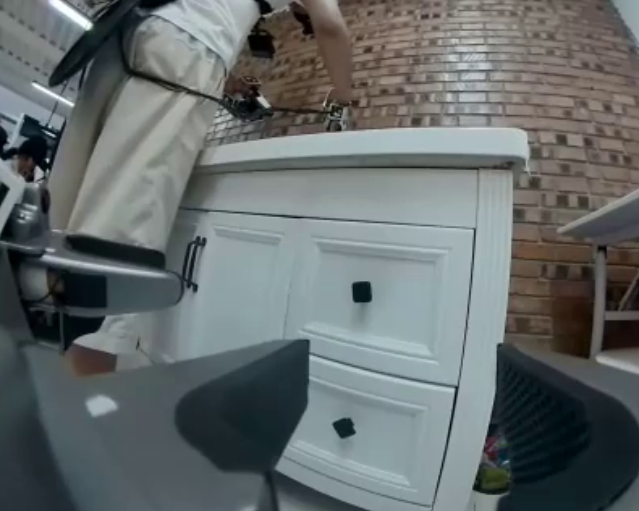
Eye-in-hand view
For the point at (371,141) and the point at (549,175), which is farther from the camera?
the point at (549,175)

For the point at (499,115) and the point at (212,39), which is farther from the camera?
the point at (499,115)

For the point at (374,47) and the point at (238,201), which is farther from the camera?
the point at (374,47)

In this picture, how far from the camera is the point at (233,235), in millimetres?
around 542 millimetres

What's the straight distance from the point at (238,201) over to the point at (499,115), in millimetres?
around 914 millimetres

